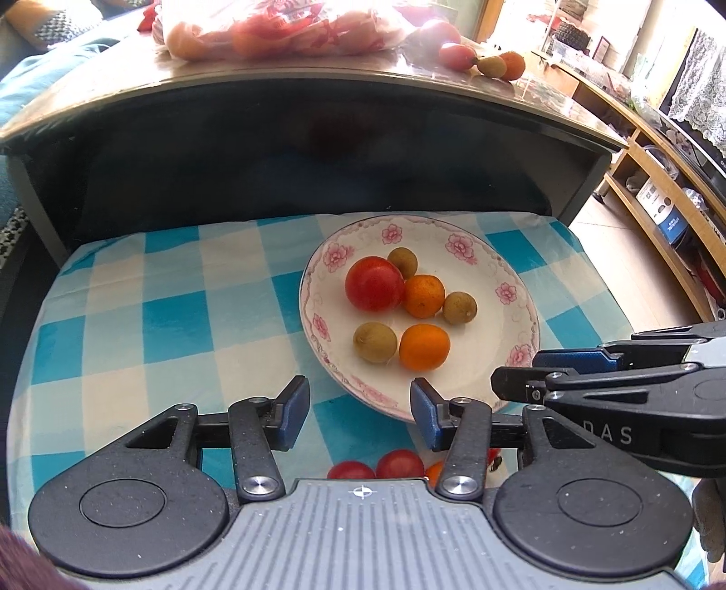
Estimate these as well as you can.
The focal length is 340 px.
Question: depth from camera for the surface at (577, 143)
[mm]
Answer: 276mm

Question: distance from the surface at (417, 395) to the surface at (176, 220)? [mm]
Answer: 263mm

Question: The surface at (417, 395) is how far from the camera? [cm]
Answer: 12.7cm

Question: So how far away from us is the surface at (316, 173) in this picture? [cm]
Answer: 26.9cm

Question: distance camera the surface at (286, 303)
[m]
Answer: 0.253m

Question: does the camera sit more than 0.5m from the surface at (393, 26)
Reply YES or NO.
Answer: NO

